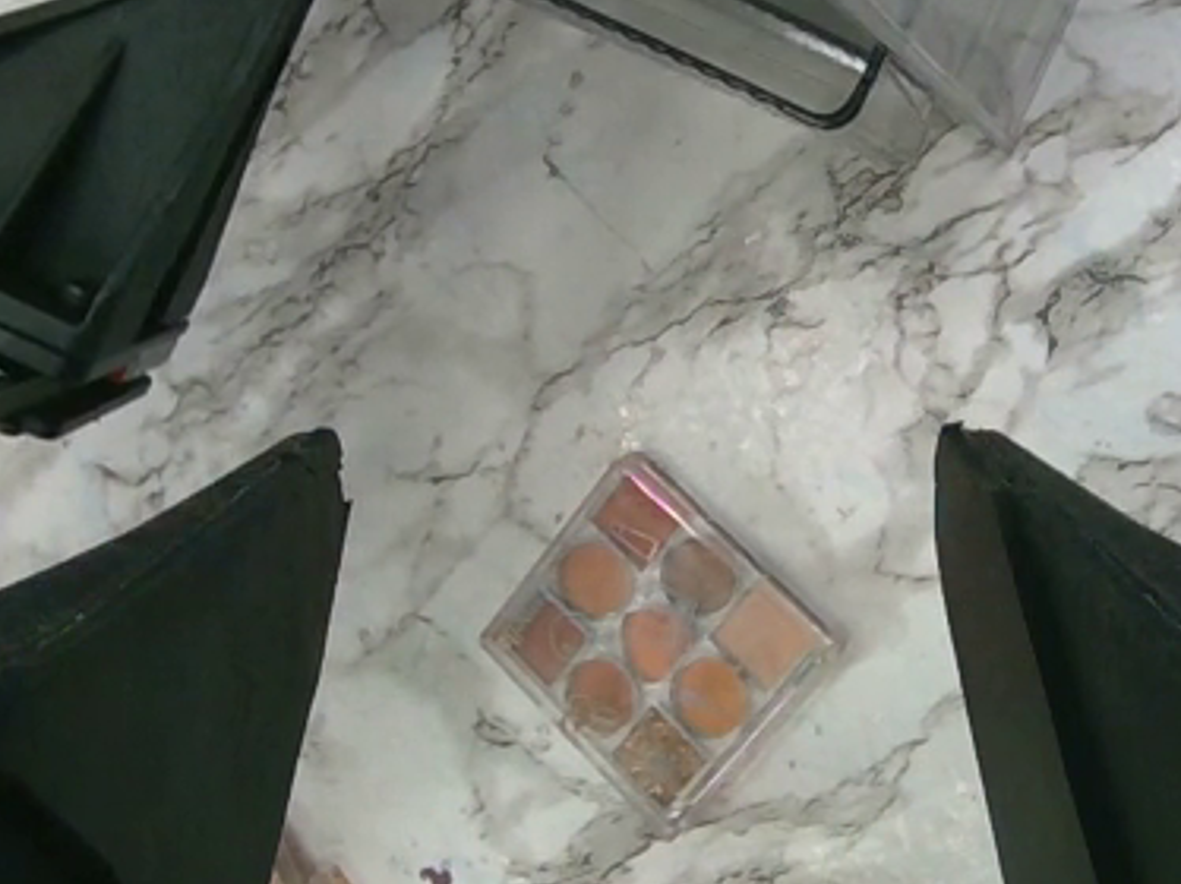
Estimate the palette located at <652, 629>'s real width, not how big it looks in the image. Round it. 7cm
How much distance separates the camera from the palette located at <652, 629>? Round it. 31cm
